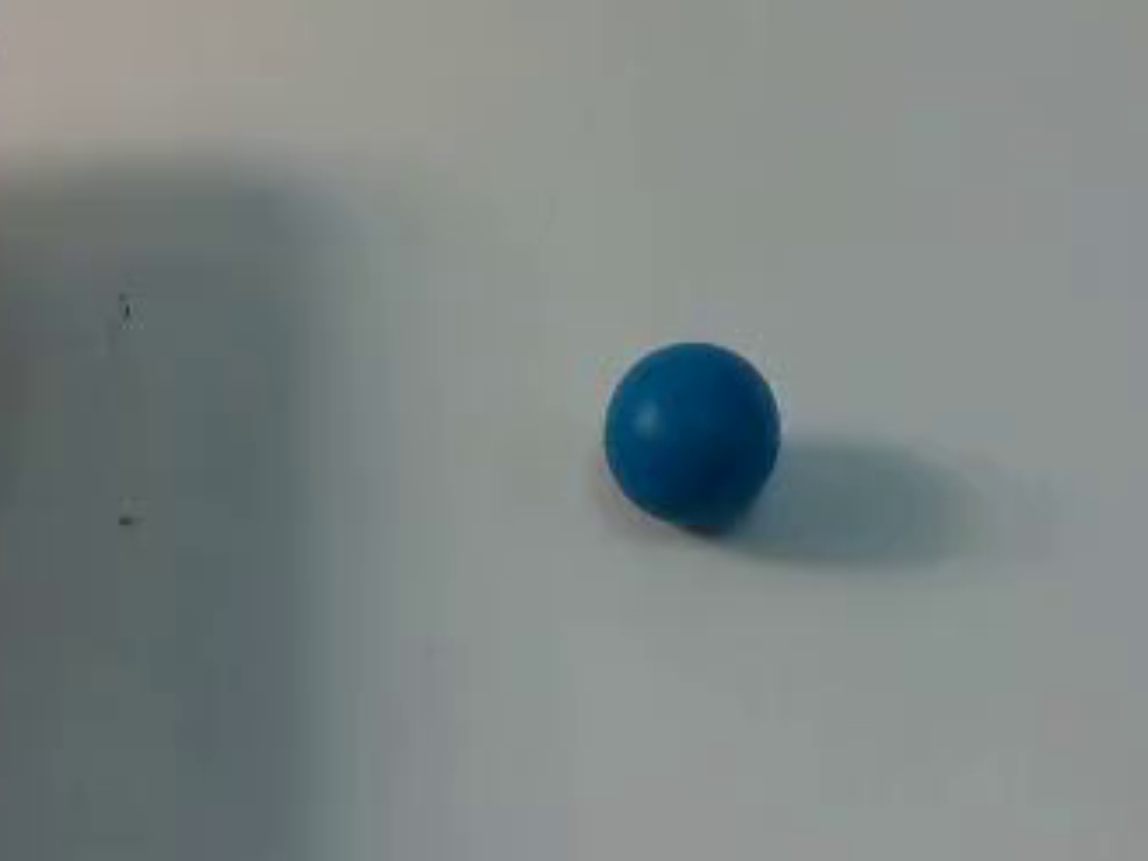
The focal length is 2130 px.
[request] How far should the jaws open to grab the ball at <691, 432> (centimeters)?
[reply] 4.1
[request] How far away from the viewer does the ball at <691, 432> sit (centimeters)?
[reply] 47.5
